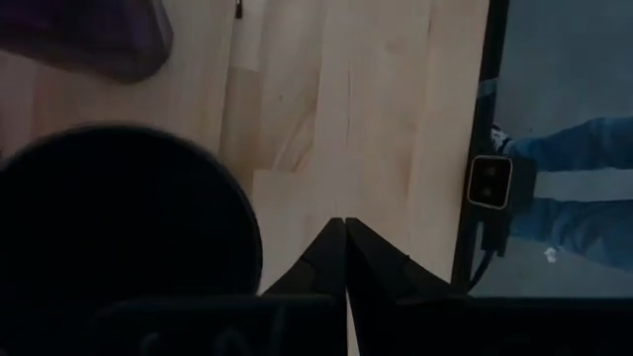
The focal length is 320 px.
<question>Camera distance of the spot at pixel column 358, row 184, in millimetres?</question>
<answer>about 283 mm</answer>
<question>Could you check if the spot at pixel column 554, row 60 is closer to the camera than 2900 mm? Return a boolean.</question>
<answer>true</answer>
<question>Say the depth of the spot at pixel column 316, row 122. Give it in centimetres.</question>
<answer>about 27 cm</answer>
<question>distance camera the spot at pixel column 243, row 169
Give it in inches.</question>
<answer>about 10 in</answer>
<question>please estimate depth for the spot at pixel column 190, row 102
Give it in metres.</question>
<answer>about 0.25 m</answer>
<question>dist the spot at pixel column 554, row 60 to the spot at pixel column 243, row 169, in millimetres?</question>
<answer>about 1435 mm</answer>
